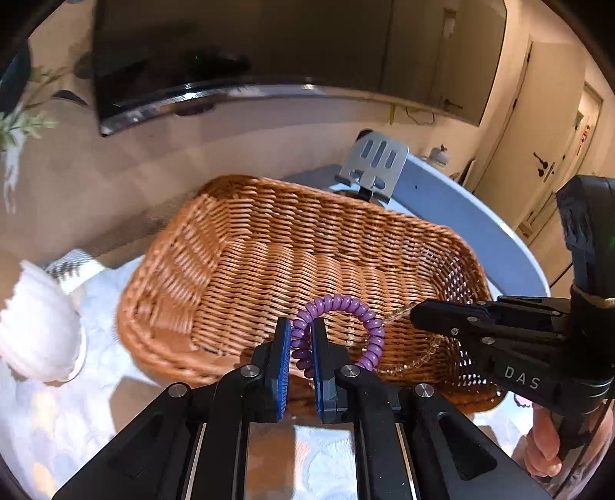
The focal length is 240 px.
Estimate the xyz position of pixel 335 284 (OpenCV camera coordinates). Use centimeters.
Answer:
(3.1, 2.0, 21.9)

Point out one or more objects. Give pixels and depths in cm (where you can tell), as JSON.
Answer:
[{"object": "metal stand", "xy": [375, 165], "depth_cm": 26.2}, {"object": "wicker basket", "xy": [238, 246], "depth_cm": 23.4}, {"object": "purple coil bracelet", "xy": [348, 331]}, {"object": "white shell-shaped dish", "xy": [39, 327]}]

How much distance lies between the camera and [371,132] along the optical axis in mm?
264

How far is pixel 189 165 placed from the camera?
23.7cm

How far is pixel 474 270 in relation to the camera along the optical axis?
197 mm

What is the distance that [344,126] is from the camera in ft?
1.168

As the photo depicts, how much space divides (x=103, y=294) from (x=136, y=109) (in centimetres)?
18.3

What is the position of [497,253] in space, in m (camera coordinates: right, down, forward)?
(0.286, -0.014, 0.262)

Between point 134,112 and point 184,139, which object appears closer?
point 134,112

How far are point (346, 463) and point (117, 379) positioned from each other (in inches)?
7.80

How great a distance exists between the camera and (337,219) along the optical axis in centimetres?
23.0

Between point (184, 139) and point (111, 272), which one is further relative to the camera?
point (184, 139)

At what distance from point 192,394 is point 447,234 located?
0.264 meters

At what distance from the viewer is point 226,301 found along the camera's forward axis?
0.622 ft

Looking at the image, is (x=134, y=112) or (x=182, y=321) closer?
(x=134, y=112)

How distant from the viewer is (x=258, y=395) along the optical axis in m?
0.073

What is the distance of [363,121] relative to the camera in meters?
0.373
